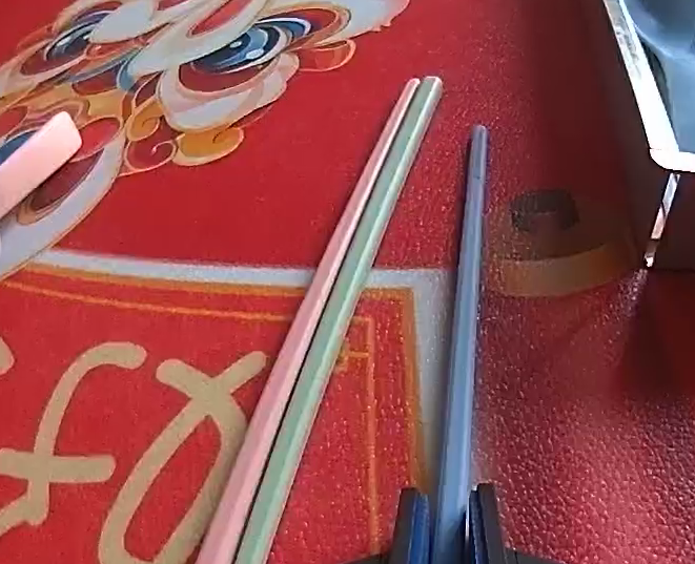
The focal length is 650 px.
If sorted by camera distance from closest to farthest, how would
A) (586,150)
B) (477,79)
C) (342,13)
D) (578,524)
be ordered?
1. (578,524)
2. (586,150)
3. (477,79)
4. (342,13)

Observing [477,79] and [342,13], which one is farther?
[342,13]

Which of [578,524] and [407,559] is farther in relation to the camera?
[578,524]

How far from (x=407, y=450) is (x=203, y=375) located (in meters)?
0.055

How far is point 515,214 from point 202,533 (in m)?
0.119

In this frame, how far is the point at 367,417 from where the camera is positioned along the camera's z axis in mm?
144

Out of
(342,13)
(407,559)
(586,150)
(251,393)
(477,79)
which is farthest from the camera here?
(342,13)

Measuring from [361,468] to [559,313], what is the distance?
6.3cm

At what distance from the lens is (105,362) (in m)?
0.164

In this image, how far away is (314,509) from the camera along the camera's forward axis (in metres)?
0.130

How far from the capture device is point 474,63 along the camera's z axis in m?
0.240

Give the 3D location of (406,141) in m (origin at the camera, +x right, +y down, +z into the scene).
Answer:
(0.018, -0.045, 0.203)

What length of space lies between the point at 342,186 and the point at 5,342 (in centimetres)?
11.2

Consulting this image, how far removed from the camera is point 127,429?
15.0 cm

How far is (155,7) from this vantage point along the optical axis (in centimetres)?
32.3

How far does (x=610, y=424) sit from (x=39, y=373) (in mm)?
148

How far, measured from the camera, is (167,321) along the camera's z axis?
0.560 feet

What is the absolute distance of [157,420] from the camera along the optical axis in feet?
0.493

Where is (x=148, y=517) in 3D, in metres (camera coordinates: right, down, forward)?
(-0.046, 0.051, 0.134)

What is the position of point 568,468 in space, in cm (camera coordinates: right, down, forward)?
(4.6, 3.9, 12.8)

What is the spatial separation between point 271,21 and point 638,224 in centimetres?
19.6

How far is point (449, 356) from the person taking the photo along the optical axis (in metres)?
0.151
